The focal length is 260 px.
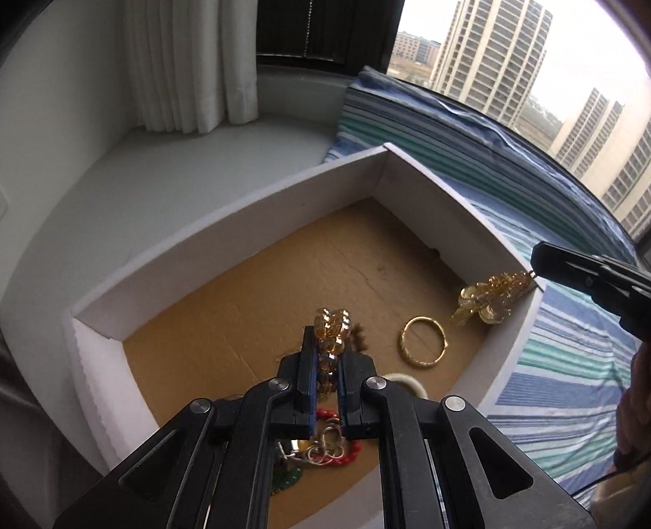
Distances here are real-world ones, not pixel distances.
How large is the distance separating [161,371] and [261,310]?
141 millimetres

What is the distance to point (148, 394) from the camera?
206 mm

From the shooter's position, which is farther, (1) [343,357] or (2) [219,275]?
(2) [219,275]

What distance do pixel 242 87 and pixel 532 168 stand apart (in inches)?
27.63

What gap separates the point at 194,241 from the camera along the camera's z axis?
22.7 centimetres

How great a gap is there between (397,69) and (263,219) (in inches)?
22.60

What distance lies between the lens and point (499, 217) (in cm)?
46.0

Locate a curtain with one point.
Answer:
(181, 61)

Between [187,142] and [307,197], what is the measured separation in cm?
38.2

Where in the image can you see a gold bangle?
(423,342)

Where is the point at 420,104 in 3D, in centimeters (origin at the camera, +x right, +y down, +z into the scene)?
(20.8, -35.2, 45.5)

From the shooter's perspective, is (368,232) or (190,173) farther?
(190,173)

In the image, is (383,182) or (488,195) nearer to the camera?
(383,182)

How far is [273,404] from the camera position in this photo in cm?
7.0

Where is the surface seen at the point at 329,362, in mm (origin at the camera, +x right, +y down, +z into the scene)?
(2, 38, 94)

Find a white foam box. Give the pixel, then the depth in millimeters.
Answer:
[227,238], 262 millimeters

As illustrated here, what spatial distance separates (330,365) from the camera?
0.307 ft

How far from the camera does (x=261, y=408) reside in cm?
6.5

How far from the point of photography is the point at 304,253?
0.336 metres

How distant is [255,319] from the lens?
27.8 centimetres
